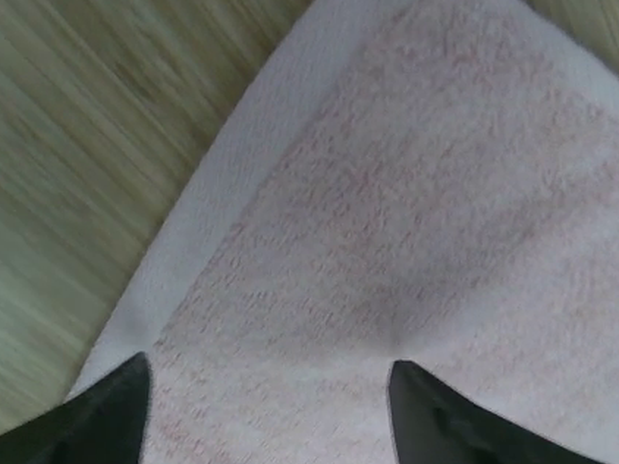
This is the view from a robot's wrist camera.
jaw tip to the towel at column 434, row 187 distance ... 60mm
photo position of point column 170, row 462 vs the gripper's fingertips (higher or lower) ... lower
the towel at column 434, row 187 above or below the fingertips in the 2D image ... above
